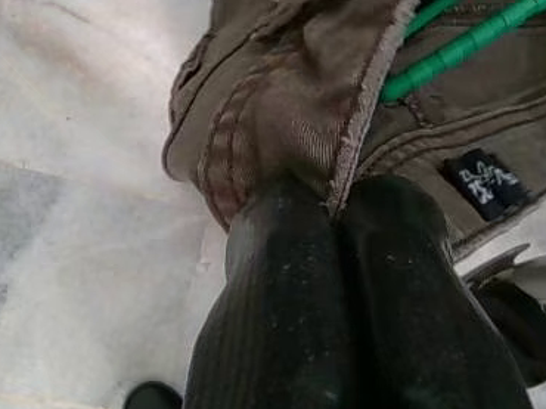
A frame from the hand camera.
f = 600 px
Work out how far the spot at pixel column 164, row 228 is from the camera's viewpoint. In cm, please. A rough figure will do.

73

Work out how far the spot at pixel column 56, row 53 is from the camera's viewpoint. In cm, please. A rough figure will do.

70

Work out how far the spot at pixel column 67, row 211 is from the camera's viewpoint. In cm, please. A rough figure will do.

69

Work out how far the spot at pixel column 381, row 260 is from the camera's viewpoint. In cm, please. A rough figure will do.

7

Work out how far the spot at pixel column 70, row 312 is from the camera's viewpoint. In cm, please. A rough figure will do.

69

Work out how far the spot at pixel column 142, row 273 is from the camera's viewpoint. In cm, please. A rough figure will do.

72

